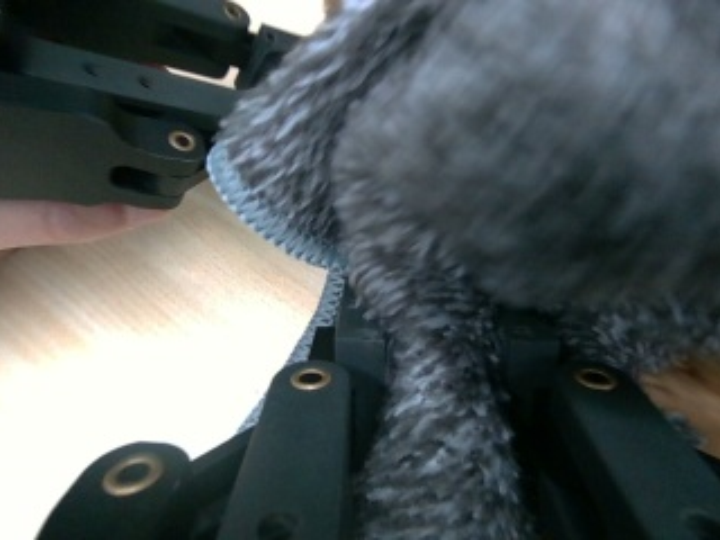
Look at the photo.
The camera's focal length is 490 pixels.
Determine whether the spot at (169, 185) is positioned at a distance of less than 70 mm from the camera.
no
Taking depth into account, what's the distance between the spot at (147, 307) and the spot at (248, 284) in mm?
It's about 32 mm.
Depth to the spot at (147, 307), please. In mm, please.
153 mm or so.
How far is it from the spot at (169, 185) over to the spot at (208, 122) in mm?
It's about 28 mm.
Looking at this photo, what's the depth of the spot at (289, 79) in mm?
83 mm or so.
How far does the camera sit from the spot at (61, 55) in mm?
Roughly 95 mm.
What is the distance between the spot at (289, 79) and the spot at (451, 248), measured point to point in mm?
Close to 39 mm.
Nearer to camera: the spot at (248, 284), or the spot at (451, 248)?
The spot at (451, 248) is nearer.
